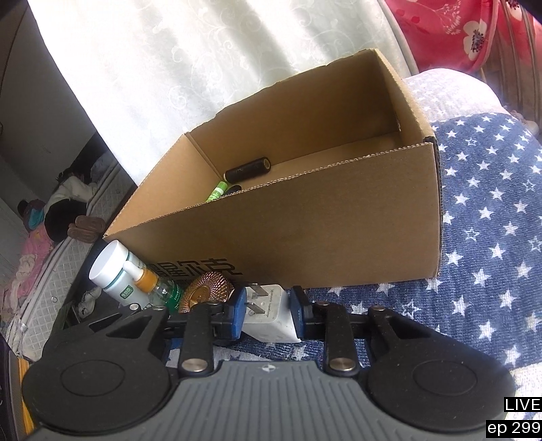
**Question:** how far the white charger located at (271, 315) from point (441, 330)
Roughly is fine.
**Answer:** About 4 inches

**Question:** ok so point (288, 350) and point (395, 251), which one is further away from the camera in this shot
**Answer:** Point (288, 350)

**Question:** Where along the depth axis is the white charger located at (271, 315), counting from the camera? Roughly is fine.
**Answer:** About 5 inches

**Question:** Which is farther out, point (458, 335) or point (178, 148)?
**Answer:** Point (178, 148)

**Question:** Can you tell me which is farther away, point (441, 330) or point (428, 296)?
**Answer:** Point (428, 296)

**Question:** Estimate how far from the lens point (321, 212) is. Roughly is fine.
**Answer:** About 5 inches

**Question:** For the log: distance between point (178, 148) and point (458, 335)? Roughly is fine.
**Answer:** About 15 inches

